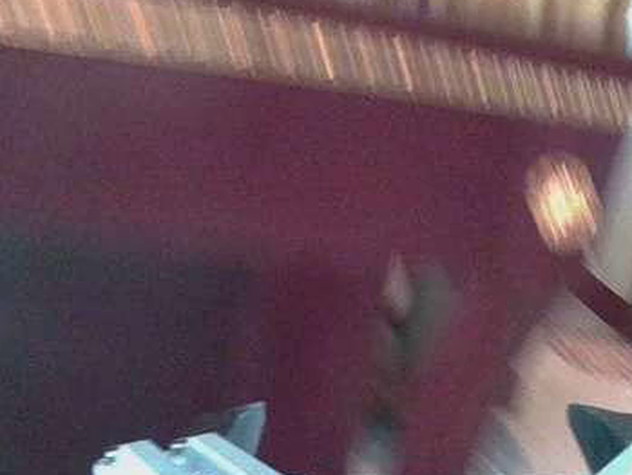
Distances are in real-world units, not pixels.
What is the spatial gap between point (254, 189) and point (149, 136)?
0.06 metres

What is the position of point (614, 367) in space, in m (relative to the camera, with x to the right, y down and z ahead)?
(0.797, 0.346, 1.815)

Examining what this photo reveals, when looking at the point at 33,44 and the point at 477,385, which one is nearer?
the point at 33,44

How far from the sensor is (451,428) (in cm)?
52.9

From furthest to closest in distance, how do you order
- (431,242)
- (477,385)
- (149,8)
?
(477,385), (431,242), (149,8)

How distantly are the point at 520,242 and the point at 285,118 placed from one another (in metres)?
0.16

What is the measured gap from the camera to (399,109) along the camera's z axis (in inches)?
15.23

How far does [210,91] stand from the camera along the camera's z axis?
0.37m

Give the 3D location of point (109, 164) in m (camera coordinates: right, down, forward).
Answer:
(-0.106, -0.038, 0.379)

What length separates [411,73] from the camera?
38.0cm

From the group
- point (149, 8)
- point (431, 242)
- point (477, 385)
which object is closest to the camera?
point (149, 8)

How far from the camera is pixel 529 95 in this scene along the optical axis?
1.293 ft

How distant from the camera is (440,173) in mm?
405

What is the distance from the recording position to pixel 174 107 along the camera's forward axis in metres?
0.37

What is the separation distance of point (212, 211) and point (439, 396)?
22.8 centimetres

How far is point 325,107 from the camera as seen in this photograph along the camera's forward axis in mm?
381

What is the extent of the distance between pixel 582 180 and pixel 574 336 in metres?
1.69

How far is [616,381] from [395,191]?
157.0 centimetres

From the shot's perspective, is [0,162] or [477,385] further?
[477,385]

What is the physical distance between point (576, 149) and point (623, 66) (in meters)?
0.05

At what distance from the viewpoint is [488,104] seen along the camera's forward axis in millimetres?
393

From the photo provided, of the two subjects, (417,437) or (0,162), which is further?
(417,437)

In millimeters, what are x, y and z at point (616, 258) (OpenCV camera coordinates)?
(919, 63, 2088)
